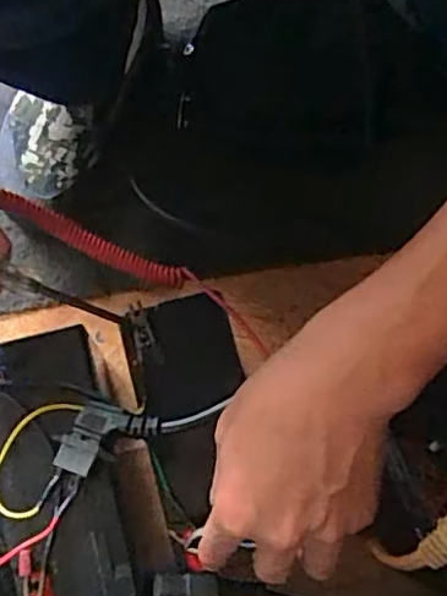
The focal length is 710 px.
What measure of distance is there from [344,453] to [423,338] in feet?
0.219

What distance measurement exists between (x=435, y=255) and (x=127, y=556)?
262mm

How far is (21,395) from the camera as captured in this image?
442 millimetres

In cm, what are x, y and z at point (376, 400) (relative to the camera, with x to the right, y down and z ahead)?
(6.9, 4.7, 32.7)

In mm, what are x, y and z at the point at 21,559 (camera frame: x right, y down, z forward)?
(-121, 157, 420)

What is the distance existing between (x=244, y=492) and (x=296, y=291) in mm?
329

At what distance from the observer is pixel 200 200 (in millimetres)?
655

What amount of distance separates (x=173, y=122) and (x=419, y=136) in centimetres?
22.3

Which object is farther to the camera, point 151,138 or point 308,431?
point 151,138

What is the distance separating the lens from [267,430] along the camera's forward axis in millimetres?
341

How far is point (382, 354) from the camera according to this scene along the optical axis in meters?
0.321

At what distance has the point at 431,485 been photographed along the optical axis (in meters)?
0.359

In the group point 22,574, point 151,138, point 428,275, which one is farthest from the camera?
point 151,138

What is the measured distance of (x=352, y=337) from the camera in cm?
32.5

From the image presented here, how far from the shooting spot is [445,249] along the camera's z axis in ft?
1.021

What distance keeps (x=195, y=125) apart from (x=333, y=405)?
0.389 m

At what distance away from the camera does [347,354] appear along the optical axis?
12.83 inches

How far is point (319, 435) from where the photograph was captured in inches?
13.08

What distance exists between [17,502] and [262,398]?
18.1 cm

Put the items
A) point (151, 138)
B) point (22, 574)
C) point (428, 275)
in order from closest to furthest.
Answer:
point (428, 275)
point (22, 574)
point (151, 138)

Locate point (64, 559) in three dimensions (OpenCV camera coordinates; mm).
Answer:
(-97, 159, 427)

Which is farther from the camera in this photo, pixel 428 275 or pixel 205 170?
pixel 205 170

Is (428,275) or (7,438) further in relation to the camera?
(7,438)
